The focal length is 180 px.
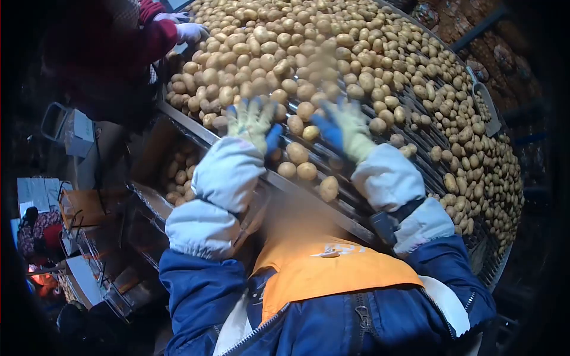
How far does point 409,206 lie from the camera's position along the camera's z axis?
10.51 inches

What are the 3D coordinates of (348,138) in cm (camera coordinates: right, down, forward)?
(12.5, -7.2, 34.5)

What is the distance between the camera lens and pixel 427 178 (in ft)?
1.529

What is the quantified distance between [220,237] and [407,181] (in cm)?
33.1

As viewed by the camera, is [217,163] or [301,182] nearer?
[217,163]

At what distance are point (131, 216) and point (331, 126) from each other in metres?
0.837

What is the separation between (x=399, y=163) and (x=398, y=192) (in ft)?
0.174

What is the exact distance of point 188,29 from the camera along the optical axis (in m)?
0.392

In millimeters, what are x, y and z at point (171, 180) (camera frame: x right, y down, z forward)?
(-419, 20, 573)

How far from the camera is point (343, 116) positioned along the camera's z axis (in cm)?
36.8

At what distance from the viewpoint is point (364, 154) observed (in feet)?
1.098

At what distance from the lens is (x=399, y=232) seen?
0.270 m

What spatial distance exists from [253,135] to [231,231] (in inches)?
7.56

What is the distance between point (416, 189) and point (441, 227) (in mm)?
86

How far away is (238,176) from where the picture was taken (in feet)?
0.965

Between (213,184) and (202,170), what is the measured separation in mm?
34

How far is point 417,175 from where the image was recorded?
27.3 cm

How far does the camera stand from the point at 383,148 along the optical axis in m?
0.295

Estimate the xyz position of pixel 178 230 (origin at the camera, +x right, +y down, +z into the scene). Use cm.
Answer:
(-17.0, 8.8, 24.4)
